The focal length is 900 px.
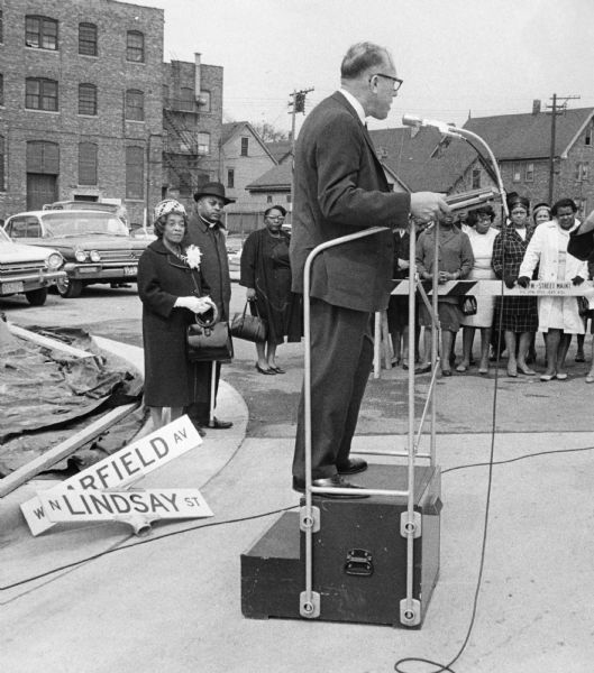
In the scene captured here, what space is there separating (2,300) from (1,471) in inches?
515

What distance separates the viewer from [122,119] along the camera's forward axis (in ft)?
169

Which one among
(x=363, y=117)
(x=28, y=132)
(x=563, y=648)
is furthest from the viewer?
(x=28, y=132)

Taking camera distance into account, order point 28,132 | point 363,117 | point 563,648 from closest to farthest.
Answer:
1. point 563,648
2. point 363,117
3. point 28,132

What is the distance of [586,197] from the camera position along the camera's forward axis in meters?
69.7

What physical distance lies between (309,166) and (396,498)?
56.9 inches

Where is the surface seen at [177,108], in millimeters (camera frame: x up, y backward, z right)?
(15027, -59250, -7827)

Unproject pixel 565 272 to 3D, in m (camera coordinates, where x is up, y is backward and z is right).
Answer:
(0.68, -9.55, 2.84)

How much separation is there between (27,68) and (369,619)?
49625mm

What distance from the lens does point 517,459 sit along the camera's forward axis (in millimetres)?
6008

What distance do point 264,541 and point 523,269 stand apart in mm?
6577

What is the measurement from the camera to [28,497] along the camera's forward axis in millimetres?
5211

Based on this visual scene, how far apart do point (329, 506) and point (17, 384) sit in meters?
5.12

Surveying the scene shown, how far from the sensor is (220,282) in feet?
23.5

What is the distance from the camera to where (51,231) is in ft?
63.8

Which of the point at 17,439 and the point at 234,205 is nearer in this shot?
the point at 17,439

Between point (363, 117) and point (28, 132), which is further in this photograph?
point (28, 132)

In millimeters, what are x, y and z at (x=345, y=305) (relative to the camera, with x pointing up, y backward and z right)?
(128, -3748, 201)

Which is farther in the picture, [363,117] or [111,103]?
[111,103]

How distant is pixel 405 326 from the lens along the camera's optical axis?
10.4m

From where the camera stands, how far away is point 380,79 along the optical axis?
392cm

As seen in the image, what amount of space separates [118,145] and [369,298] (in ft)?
164

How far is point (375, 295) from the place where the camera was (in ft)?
12.6
